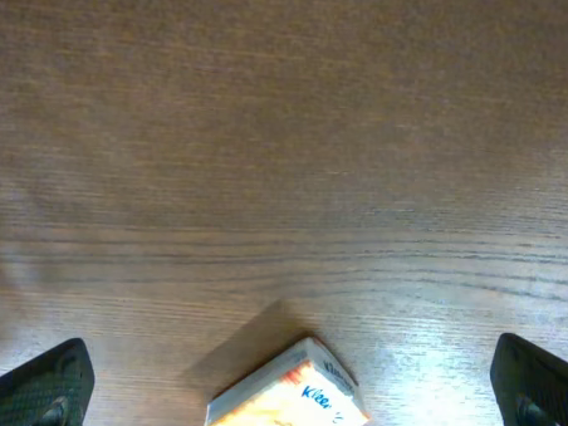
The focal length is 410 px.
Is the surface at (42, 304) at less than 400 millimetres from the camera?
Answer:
Yep
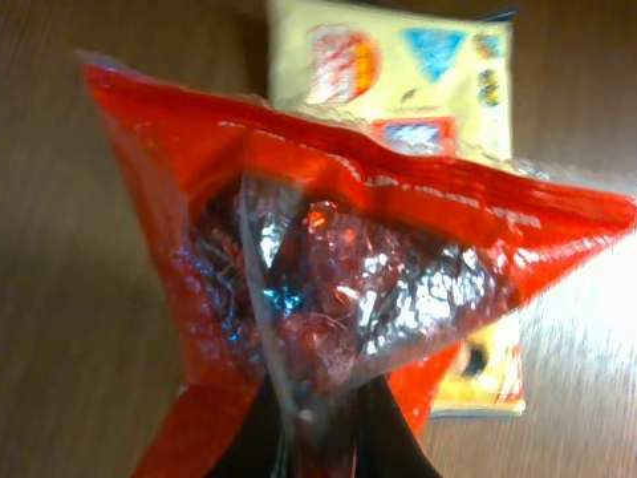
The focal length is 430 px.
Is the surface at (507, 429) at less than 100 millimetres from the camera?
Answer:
Nope
